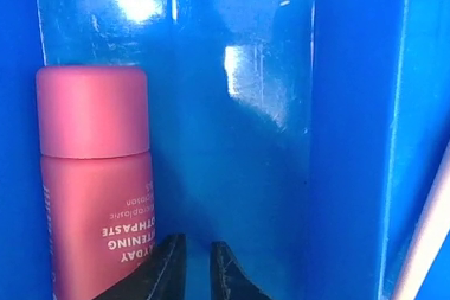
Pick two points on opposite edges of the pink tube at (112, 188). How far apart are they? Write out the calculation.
Actual size ~ 2.9 cm
Endpoints: (44, 193), (152, 186)
Apparent size = sqrt((152 - 44)**2 + (193 - 186)**2) = 108 px
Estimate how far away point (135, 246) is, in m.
0.127
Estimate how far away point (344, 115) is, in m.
0.119
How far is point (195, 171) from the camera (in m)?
0.148
